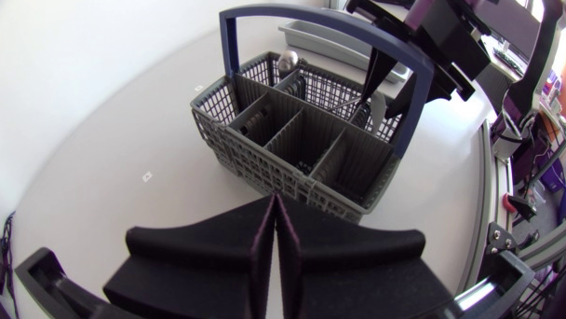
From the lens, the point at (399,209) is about 27 centimetres away.
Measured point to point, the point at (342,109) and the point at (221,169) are 19 centimetres apart.
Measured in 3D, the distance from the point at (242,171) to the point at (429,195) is 28 centimetres.
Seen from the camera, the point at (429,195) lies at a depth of 27 centimetres.
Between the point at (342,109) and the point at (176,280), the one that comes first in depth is the point at (176,280).
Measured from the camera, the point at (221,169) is 31 centimetres away.
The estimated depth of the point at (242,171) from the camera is 25 centimetres.
